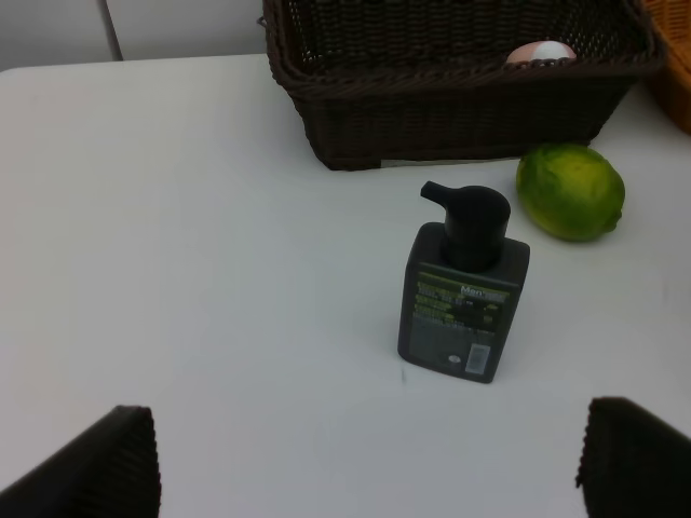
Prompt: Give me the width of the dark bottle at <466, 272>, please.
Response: About 61 millimetres.

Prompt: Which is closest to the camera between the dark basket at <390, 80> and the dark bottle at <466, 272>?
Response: The dark bottle.

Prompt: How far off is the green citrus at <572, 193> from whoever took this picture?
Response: About 460 millimetres.

